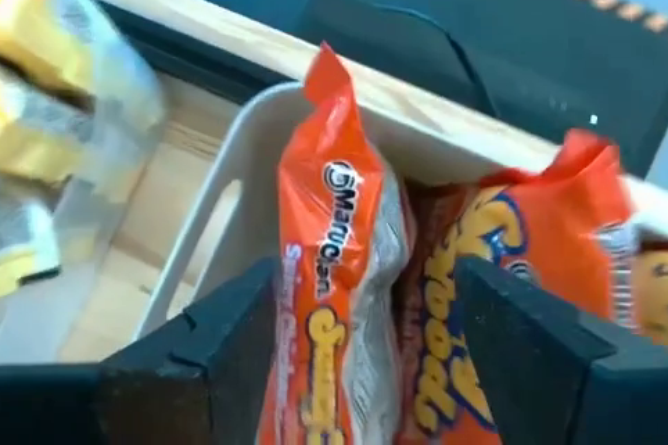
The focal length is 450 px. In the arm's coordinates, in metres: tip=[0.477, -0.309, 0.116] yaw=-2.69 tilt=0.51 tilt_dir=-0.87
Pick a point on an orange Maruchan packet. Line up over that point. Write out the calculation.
Orange Maruchan packet: pixel (327, 223)
Going straight down, the gripper lands at: (371, 273)
Offset right in the image ≈ -0.011 m
Offset up in the image ≈ 0.012 m
Image right, in the arm's axes = (cos(yaw), sin(yaw)) = (cos(-2.69), sin(-2.69)) = (-0.900, -0.436)
Image up, in the arm's axes = (-sin(yaw), cos(yaw)) = (0.436, -0.900)
Move = offset right · image right + offset up · image up = -0.011 · (-0.900, -0.436) + 0.012 · (0.436, -0.900) = (0.015, -0.006) m
New position = tip + move = (0.477, -0.309) + (0.015, -0.006) = (0.492, -0.315) m
Distance to move = √(0.015² + (-0.006)²) = 0.016 m
Lined up before the move (within 0.02 m)? 0.016 < 0.02, so yes
